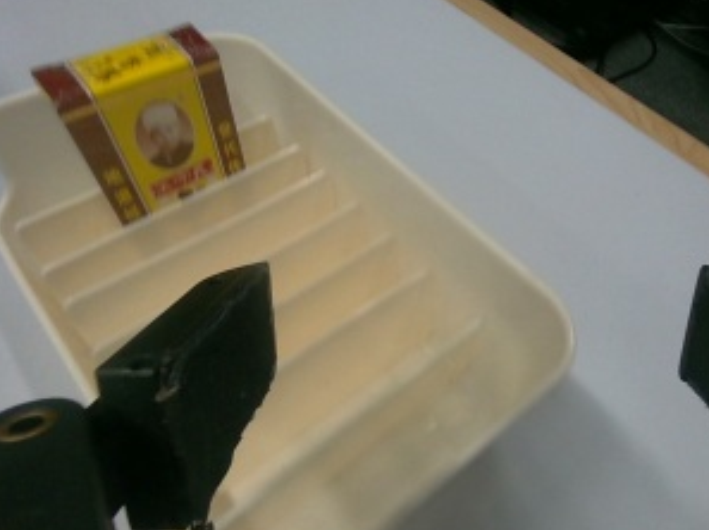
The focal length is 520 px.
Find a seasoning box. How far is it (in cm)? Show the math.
Location: (142, 99)
Edge pixels: (117, 49), (190, 194)
Size in pixels = sqrt((190 - 117)**2 + (194 - 49)**2) = 162 px
Real size ~ 6.2 cm
Distance = focal length * real size / size in pixels = 520 * 6.2 / 162 = 19.9 cm
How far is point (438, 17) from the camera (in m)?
0.469
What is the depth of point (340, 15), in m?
0.457
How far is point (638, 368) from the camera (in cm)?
27.9
